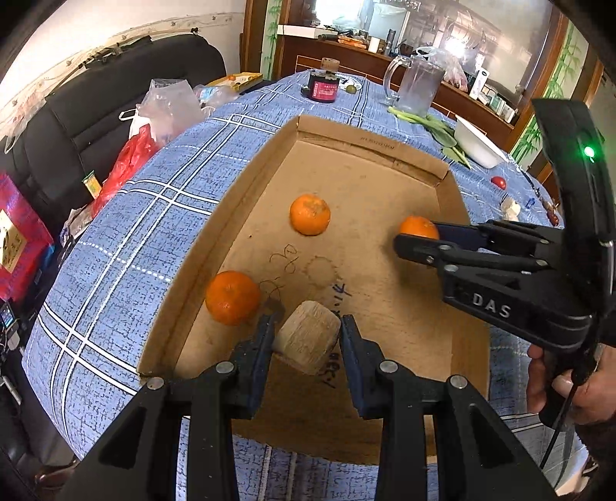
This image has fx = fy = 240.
Does the pale beige chunk have to move farther from or closer to the camera to get to the shallow cardboard tray at x=250, y=185? -> Farther
Is the measured width of the pale beige chunk below 57 millimetres? Yes or no? -> Yes
With respect to the picture, does the pale beige chunk head down or up to reach the shallow cardboard tray at x=250, y=185? -> Up
